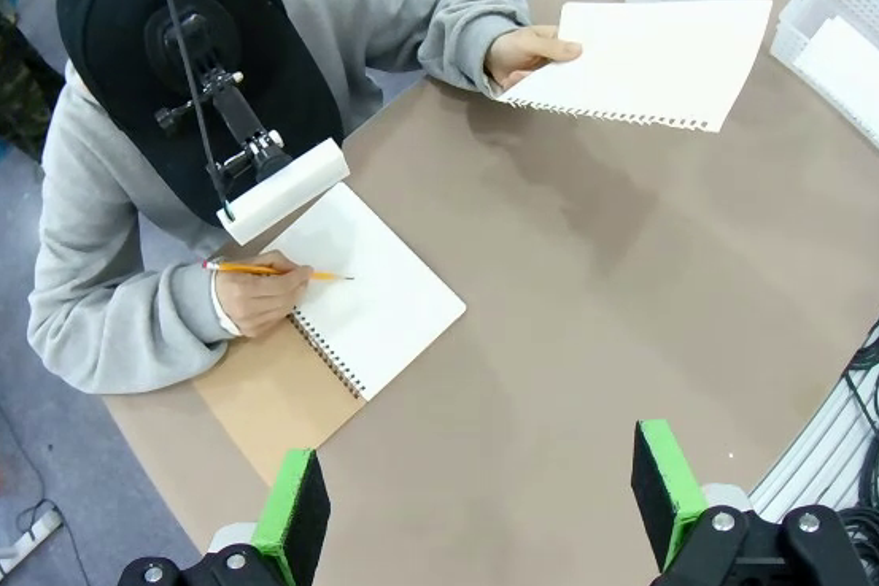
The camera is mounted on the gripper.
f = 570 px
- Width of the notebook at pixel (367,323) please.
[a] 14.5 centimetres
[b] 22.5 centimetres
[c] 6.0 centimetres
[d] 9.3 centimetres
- a
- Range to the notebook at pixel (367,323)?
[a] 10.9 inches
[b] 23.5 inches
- b
